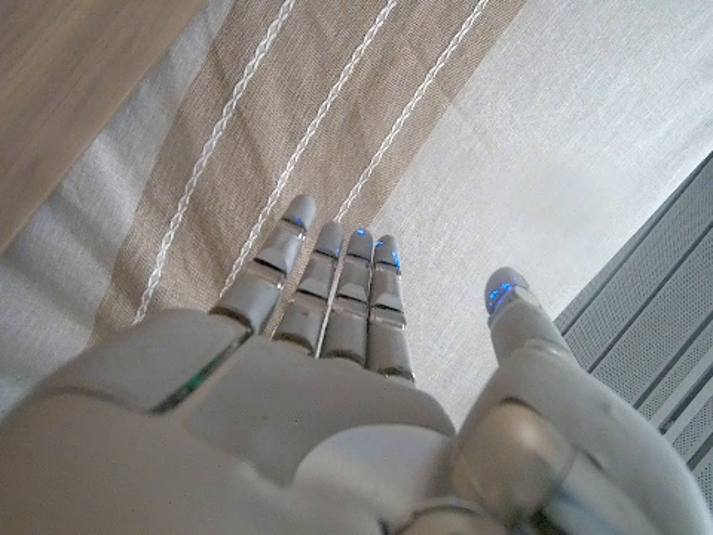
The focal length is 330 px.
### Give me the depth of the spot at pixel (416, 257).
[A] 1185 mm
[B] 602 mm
B

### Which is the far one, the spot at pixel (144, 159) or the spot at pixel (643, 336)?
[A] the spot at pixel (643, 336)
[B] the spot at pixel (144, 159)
A

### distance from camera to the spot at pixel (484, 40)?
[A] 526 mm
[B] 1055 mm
A

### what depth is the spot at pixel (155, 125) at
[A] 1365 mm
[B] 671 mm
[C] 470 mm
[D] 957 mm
C

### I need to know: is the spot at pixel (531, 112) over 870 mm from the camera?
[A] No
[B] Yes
A

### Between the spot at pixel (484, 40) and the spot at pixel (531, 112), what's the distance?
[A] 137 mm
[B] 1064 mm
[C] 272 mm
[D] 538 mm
A

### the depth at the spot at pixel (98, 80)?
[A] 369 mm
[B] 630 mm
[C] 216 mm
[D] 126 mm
A

